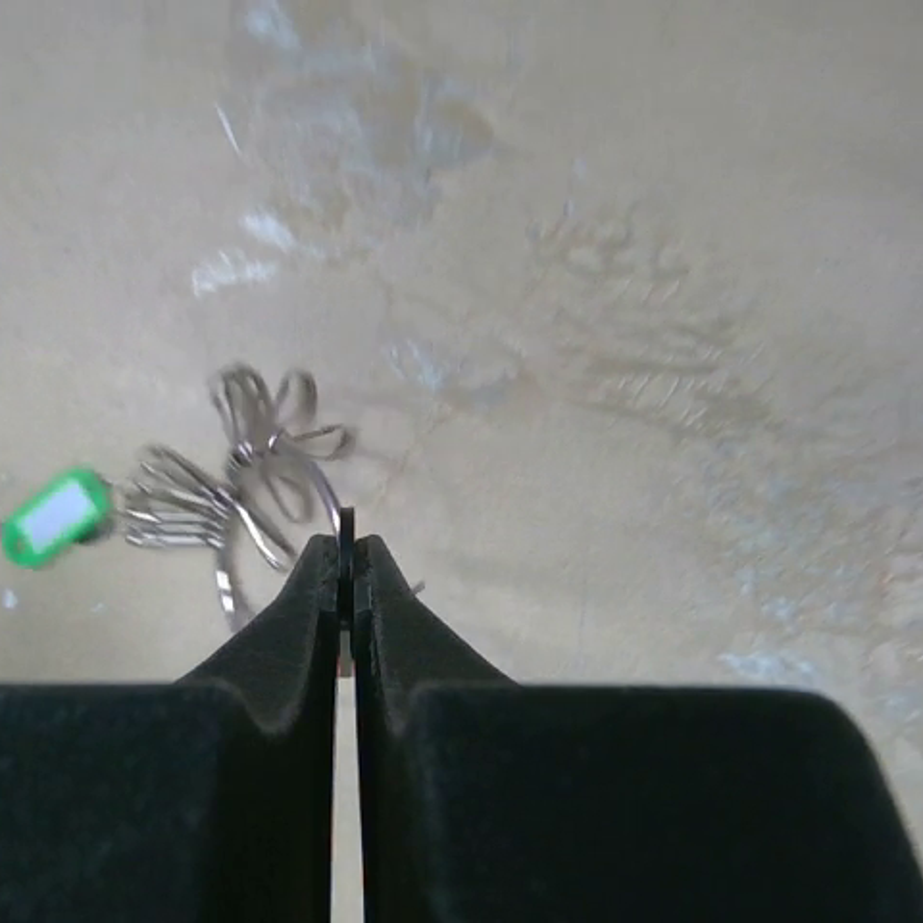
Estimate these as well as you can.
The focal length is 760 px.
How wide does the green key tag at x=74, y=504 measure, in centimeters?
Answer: Close to 2 centimeters.
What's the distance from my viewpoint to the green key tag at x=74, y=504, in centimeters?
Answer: Depth: 28 centimeters.
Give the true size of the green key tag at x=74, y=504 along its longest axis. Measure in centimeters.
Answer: It's 5 centimeters long.
